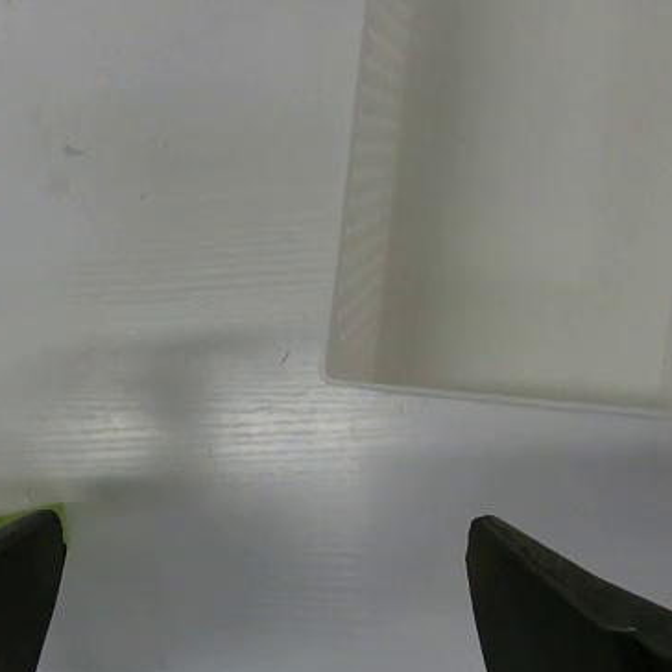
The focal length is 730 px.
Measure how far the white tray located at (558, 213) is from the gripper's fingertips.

About 0.219 metres

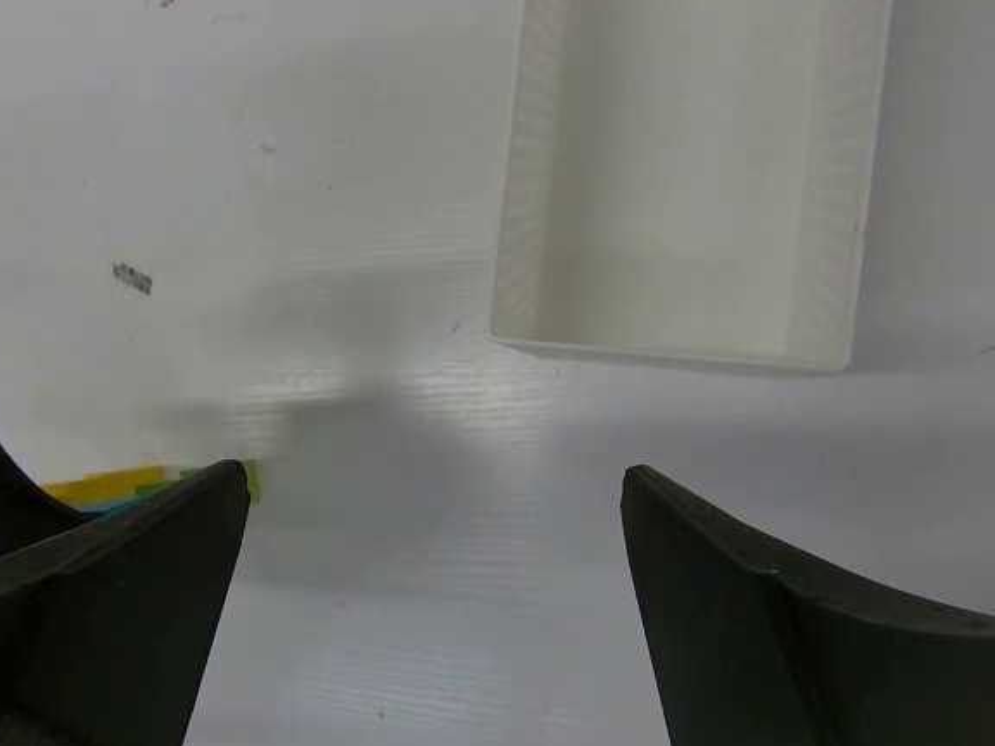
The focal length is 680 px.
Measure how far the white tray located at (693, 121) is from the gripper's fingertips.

About 0.253 metres

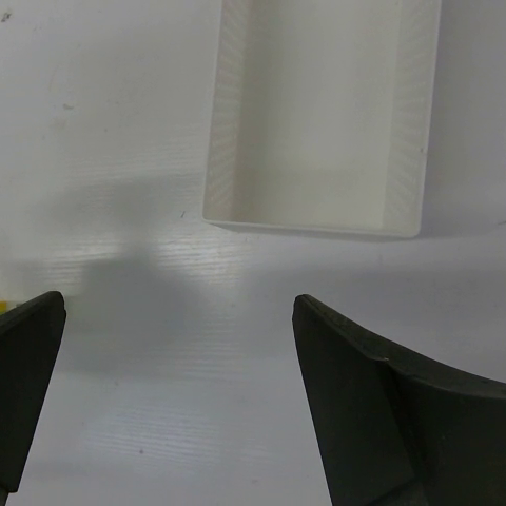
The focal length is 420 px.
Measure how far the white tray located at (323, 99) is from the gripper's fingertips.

About 0.246 metres

